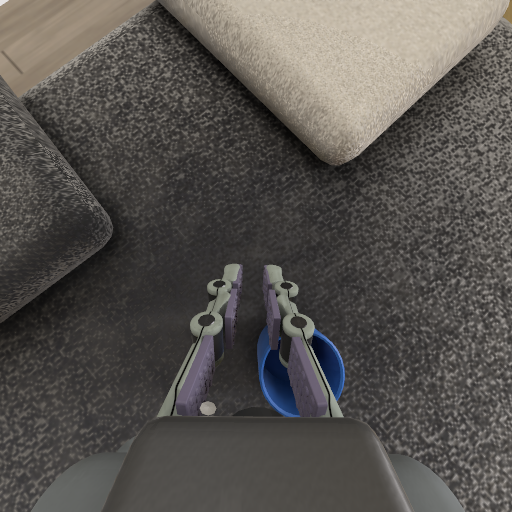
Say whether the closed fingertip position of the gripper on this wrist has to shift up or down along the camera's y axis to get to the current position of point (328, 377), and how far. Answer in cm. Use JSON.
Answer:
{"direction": "down", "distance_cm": 7.4}

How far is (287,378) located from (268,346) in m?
0.07

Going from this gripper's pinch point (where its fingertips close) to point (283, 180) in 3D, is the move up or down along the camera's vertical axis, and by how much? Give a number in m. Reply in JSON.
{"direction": "up", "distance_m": 0.105}

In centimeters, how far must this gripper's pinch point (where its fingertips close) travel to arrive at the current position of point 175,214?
12.4

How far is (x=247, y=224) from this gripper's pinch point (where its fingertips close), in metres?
0.09

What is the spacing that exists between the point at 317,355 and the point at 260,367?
0.245 ft

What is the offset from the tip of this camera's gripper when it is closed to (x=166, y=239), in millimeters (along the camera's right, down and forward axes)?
(-89, -41, 62)

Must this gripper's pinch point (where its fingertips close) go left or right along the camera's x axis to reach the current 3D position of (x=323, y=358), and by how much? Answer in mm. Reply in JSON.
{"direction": "right", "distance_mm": 62}

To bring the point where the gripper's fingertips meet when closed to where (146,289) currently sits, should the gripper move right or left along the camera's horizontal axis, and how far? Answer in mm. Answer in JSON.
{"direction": "left", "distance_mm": 106}

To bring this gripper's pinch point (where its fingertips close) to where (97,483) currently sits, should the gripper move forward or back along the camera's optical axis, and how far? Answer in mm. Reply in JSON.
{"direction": "back", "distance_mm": 104}

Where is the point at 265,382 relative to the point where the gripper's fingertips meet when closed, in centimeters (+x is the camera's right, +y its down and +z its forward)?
(1.0, 7.2, 1.0)

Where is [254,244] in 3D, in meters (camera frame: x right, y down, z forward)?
(-0.002, -0.012, 0.201)

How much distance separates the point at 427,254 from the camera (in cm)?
20.4

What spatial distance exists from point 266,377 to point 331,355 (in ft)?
0.19

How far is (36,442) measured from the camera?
0.17m

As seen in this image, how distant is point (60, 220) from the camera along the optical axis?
151mm

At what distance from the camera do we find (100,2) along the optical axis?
1.07m

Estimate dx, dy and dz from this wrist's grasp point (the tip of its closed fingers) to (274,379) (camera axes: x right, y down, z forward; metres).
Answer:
(0.019, 0.088, 0.039)

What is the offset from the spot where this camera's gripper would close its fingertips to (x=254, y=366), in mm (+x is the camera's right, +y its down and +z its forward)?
(1, 82, 49)

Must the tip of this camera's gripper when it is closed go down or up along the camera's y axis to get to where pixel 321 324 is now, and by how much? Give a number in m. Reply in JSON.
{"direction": "down", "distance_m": 0.044}
